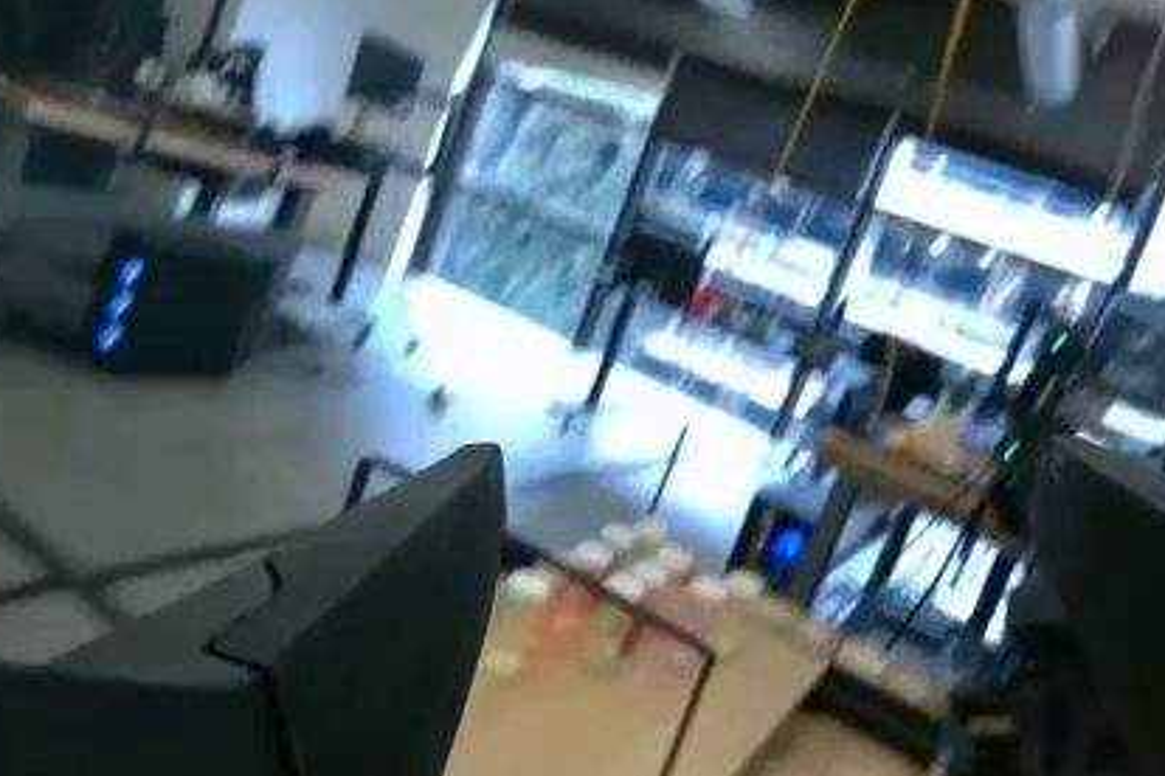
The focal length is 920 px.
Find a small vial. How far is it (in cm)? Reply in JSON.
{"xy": [519, 611], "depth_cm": 58.2}
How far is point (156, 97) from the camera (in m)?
2.38
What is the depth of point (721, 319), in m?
3.51
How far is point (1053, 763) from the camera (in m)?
0.55
